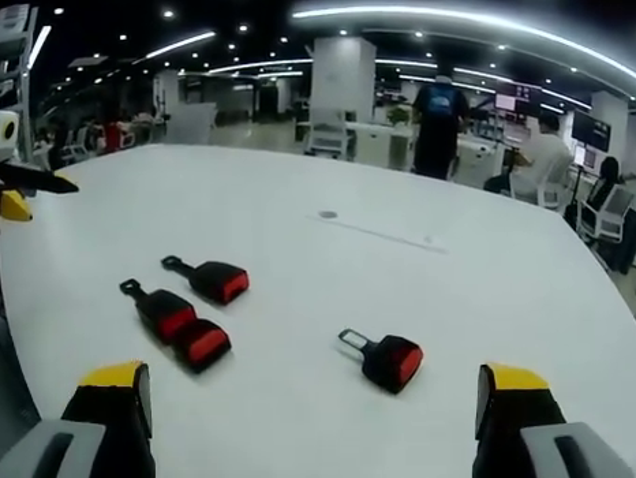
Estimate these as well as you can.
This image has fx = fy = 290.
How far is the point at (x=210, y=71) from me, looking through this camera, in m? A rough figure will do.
5.18 meters, roughly.

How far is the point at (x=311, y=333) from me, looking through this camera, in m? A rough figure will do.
0.31 meters, roughly.

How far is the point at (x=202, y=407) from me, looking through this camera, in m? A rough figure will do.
0.21 meters, roughly.

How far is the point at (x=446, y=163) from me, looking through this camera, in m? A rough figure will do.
2.93 meters, roughly.

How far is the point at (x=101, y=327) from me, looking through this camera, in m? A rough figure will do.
0.27 meters, roughly.

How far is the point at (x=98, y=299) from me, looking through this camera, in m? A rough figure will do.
0.32 meters, roughly.

